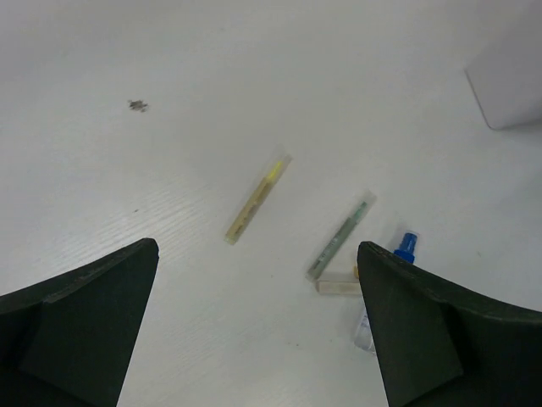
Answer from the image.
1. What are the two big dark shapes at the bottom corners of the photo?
They are the fingers of a gripper.
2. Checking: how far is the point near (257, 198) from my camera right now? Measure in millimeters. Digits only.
357
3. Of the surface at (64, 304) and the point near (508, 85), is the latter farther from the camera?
yes
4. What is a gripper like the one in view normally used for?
It is used to grasp, hold and move objects.
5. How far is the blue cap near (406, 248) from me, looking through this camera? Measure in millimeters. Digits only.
341
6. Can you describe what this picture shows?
Two black gripper fingers reach over a pale surface with a few thin sticks, a small clear item with a blue top, and part of a white box-like object on it.
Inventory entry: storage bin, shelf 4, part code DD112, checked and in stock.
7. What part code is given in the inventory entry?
The part code is DD112.
